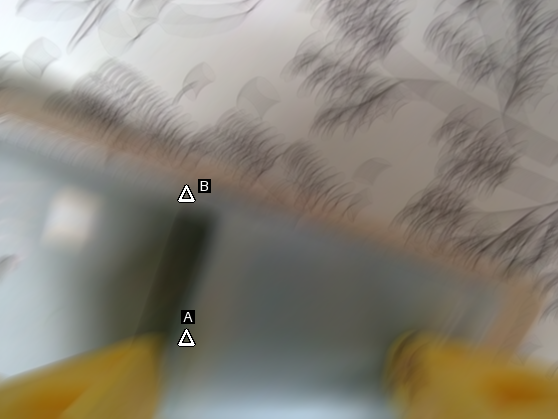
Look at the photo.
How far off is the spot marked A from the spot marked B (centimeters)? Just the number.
3.5
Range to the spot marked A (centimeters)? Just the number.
9.3
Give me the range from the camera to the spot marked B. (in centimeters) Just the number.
8.5
